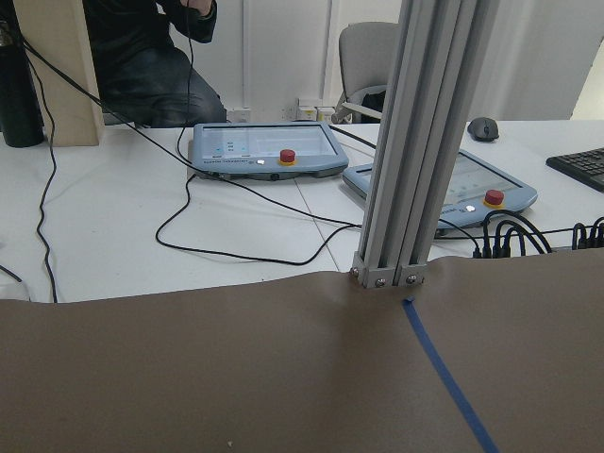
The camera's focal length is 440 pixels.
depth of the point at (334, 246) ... 66.1 centimeters
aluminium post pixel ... (405, 142)
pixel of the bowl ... not in the image
